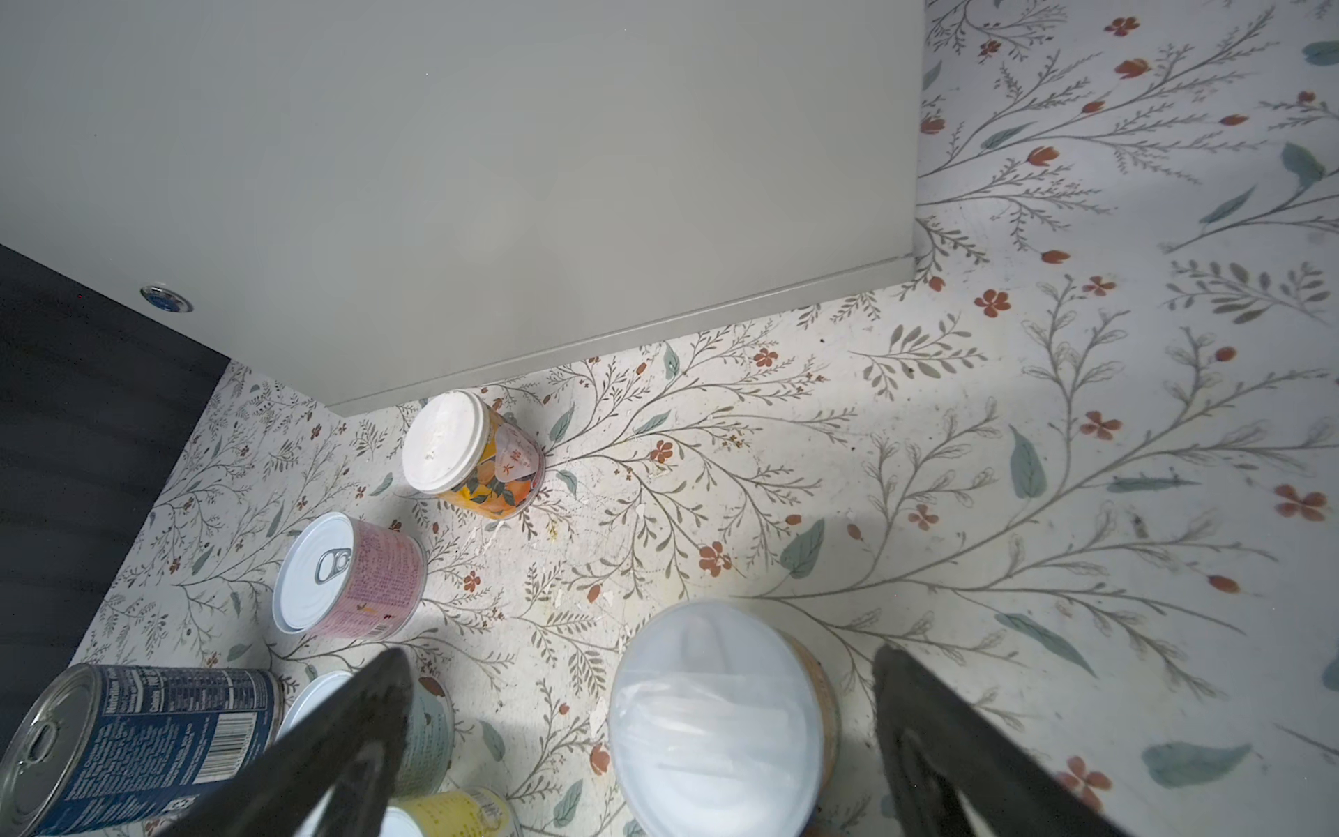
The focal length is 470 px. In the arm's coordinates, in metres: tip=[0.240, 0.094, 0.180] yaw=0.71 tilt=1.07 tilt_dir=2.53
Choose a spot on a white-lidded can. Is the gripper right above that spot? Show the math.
White-lidded can: pixel (717, 717)
Going straight down, the gripper lands at: (742, 689)
Offset right in the picture ≈ -0.009 m
Offset up in the picture ≈ -0.008 m
Picture right, in the arm's axes = (cos(yaw), sin(yaw)) = (cos(0.71), sin(0.71)) = (0.758, 0.652)
Picture up, in the arm's axes = (-sin(yaw), cos(yaw)) = (-0.652, 0.758)
Move = offset right × picture right + offset up × picture up = -0.009 × (0.758, 0.652) + (-0.008) × (-0.652, 0.758) = (-0.002, -0.012) m
Target = tip + move = (0.240, 0.094) + (-0.002, -0.012) = (0.238, 0.082) m
Length of the move = √((-0.002)² + (-0.012)²) = 0.012 m
Lined up (within 0.02 m)? 0.012 < 0.02, so yes
